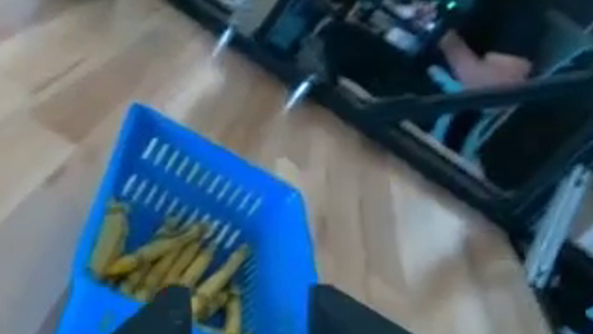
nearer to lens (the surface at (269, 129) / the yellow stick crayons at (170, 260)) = The yellow stick crayons at (170, 260).
